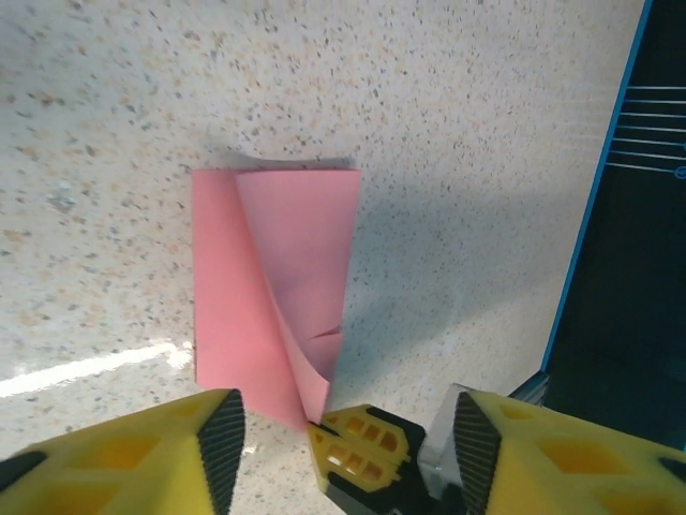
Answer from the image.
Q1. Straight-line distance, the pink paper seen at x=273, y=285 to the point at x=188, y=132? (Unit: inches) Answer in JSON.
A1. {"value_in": 3.4}

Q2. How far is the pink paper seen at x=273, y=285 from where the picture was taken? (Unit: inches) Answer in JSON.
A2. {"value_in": 8.7}

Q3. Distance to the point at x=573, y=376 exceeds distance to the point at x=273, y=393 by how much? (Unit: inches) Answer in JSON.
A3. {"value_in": 18.1}

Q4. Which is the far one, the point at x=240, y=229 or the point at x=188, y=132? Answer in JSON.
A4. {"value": "point at x=240, y=229"}

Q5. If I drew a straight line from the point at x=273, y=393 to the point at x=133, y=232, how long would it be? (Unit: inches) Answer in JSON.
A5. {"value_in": 5.0}

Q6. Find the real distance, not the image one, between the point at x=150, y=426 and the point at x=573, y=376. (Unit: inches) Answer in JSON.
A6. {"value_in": 30.8}

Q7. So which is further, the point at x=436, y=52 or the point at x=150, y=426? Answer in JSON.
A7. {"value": "point at x=436, y=52"}

